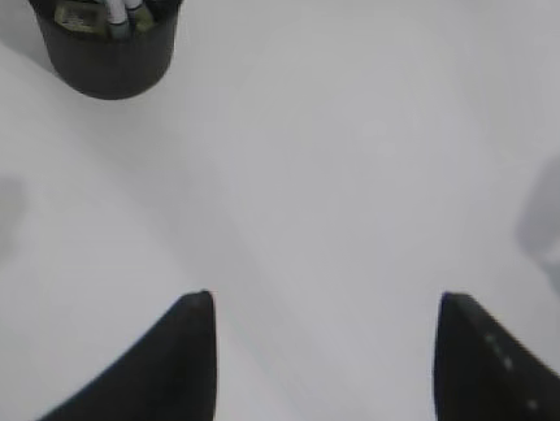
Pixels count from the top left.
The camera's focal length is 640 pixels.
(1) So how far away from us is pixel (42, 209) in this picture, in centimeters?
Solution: 39.4 centimeters
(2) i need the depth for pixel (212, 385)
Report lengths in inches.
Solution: 4.6 inches
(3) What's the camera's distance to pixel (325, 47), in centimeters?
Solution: 44.7 centimeters
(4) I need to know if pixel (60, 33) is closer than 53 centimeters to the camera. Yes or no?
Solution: yes
